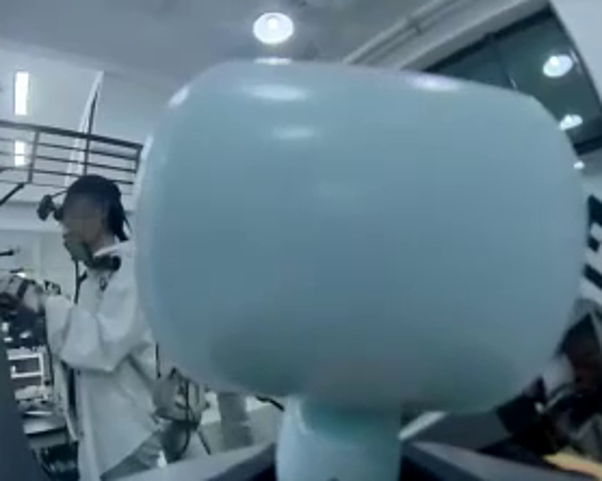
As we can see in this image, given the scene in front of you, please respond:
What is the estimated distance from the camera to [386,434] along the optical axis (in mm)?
69

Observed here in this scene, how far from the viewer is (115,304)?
0.851 m

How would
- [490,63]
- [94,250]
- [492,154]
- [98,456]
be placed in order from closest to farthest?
[492,154] < [98,456] < [94,250] < [490,63]

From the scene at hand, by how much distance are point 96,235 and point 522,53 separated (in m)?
4.521

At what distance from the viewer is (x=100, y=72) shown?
3792 millimetres

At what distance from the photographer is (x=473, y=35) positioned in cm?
341.9

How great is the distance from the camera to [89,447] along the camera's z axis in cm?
71.7

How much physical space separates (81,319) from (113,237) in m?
0.340

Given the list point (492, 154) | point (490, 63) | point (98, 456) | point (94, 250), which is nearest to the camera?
point (492, 154)

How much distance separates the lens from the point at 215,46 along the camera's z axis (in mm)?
4234

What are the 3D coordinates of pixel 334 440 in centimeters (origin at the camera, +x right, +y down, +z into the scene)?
(0.7, 4.6, 6.6)

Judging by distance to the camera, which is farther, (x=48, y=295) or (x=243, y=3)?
(x=243, y=3)

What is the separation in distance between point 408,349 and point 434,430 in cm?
11.9

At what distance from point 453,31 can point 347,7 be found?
1444 mm

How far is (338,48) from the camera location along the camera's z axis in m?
4.355

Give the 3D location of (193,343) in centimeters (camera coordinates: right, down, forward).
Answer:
(-2.2, 2.0, 6.3)

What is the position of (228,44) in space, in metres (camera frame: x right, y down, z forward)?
(-1.018, -2.735, 4.259)

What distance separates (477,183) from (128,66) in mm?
4928

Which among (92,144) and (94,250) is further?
(92,144)

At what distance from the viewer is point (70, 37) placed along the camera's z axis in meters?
3.262

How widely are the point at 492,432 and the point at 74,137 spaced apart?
4.390m

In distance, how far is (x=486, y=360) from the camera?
0.056m

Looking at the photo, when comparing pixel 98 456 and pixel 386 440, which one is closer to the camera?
pixel 386 440
